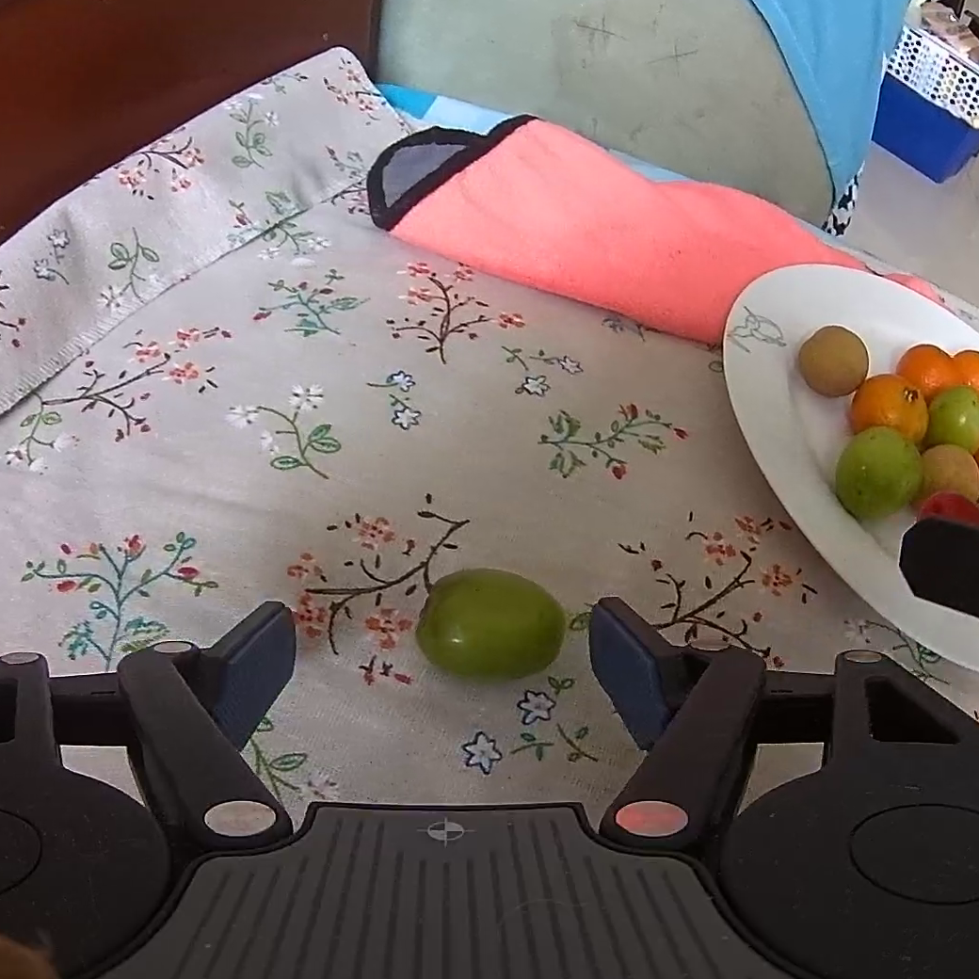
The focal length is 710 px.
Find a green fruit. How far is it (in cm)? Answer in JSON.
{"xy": [490, 623], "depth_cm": 15.8}
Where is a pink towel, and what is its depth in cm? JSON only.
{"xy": [599, 237], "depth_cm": 27.5}
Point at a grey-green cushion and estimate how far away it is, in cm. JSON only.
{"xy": [570, 30], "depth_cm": 37.1}
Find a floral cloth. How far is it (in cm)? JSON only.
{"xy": [260, 397], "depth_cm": 22.6}
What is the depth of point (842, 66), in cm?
30.5
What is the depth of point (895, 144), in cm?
138.0
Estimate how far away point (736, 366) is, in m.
0.236
